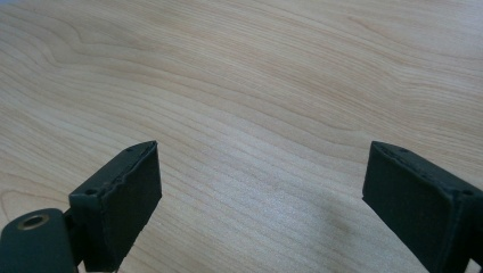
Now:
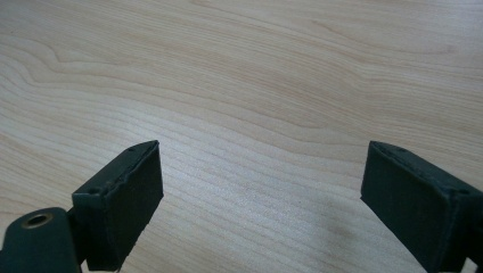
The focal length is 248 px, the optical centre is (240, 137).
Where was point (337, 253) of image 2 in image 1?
[369, 262]
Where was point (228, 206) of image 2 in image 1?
[255, 205]
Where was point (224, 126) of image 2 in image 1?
[253, 122]
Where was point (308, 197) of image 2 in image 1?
[339, 202]
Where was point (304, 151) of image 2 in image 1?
[336, 154]
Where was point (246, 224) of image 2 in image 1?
[274, 225]
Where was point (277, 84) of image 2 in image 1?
[309, 81]
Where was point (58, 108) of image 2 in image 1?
[81, 91]
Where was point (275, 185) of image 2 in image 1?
[304, 187]
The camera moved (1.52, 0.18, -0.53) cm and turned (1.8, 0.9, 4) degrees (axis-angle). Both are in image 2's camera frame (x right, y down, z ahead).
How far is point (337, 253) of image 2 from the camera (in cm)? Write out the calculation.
Same point in image 1: (369, 262)
Lens distortion: small
Without the rotation = (369, 262) rotated by (-1.8, -0.9, -4) degrees = (375, 262)
Disparity in x = 375 - 337 = 38 px
Pixels from centre = 375 - 240 = 135 px
Depth = (focal length * move right - pixels from centre * move ahead) / disparity = (248 * 1.52 - 135 * (-0.53)) / 38 = (376.96 - (-71.55)) / 38 = 448.51 / 38 = 11.8 cm
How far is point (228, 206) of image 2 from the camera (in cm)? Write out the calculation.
Same point in image 1: (255, 205)
Lens distortion: small
Without the rotation = (255, 205) rotated by (-1.8, -0.9, -4) degrees = (256, 212)
Disparity in x = 256 - 228 = 28 px
Pixels from centre = 256 - 240 = 16 px
Depth = (focal length * move right - pixels from centre * move ahead) / disparity = (248 * 1.52 - 16 * (-0.53)) / 28 = (376.96 - (-8.48)) / 28 = 385.44 / 28 = 13.8 cm
